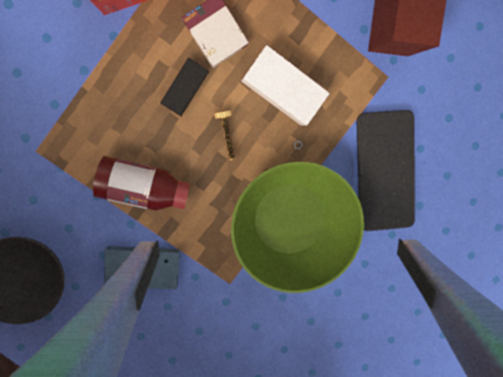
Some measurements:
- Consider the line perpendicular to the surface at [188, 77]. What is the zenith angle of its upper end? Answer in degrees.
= 0
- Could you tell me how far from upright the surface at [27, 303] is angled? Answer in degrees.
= 44
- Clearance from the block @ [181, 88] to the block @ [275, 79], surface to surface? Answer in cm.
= 3.7
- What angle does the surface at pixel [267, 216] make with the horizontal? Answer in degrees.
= 0
